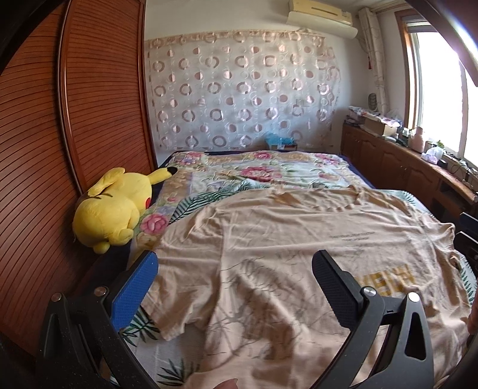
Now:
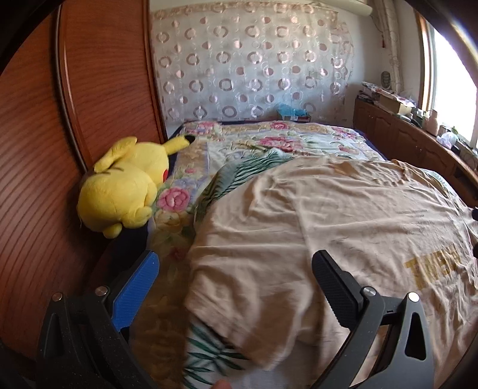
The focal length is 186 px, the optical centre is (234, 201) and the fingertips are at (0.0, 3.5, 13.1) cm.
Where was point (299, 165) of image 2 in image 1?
[242, 197]
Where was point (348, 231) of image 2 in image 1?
[264, 253]
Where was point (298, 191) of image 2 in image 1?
[231, 219]
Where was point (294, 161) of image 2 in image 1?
[239, 194]
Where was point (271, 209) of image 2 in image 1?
[204, 233]
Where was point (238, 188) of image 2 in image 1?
[186, 217]
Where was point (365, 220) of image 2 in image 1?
[287, 244]
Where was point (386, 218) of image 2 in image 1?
[314, 242]
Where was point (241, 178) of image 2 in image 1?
[192, 208]
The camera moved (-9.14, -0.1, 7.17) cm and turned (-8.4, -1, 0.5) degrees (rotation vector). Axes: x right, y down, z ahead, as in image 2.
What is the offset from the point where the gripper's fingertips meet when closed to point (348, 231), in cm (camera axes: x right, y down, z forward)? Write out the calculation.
Same point in image 1: (264, 253)
Lens distortion: too large to triangulate
Depth ≈ 19.2 cm
Right of the camera ≈ 13.9 cm
Down from the camera ≈ 3.7 cm
From the fingertips = (right, down, depth) − fingertips = (13.9, 3.7, 19.2) − (0.0, 3.5, 13.1) = (13.9, 0.2, 6.1) cm
Between the fingers? no
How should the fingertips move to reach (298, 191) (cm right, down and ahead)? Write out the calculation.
Same point in image 1: (231, 219)
Lens distortion: small
Without the rotation = (231, 219) rotated by (8.4, 1, -0.5) degrees = (234, 192)
Disparity in x = 234 − 298 = -64 px
Pixels from centre = 234 − 234 = 0 px
Depth = (focal length × move right − pixels from centre × move ahead) ÷ disparity = (186 × (-9.14) − 0 × 7.17) ÷ (-64) = (-1700.04 − 0) ÷ (-64) = -1700.04 ÷ (-64) = 26.6 cm
Right of the camera ≈ 9.6 cm
Down from the camera ≈ -1.5 cm
From the fingertips = (right, down, depth) − fingertips = (9.6, -1.5, 26.6) − (0.0, 3.5, 13.1) = (9.6, -5.0, 13.5) cm
Between the fingers? no
